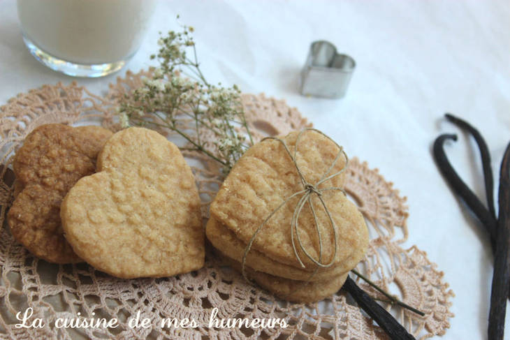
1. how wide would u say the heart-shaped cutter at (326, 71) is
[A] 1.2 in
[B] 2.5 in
[A]
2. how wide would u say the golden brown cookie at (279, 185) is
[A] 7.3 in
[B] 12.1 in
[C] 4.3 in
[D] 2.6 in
[D]
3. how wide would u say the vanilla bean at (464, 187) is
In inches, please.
0.3 in.
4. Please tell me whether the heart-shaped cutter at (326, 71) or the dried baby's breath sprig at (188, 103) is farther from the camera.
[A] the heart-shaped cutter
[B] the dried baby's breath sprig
[A]
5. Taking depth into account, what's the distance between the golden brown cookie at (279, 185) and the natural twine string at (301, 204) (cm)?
1.5 cm.
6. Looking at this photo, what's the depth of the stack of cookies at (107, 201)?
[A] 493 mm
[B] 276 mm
[B]
